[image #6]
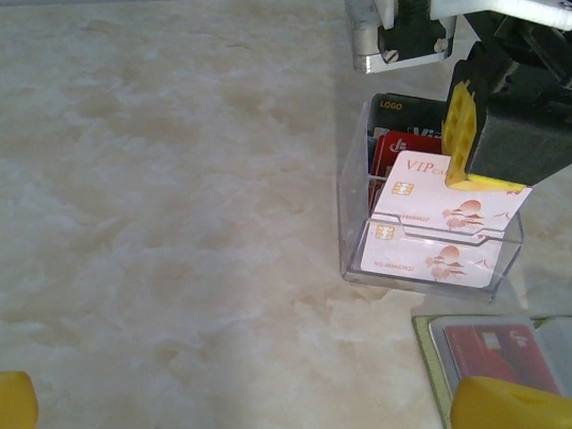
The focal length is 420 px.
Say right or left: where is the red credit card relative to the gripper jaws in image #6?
Right.
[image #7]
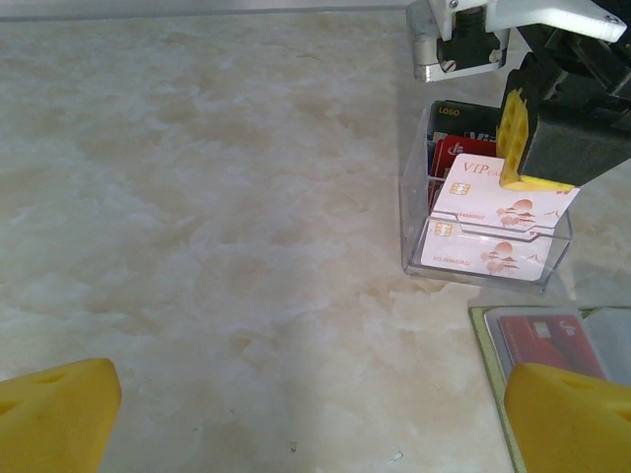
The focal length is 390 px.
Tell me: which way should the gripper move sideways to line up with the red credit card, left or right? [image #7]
Right.
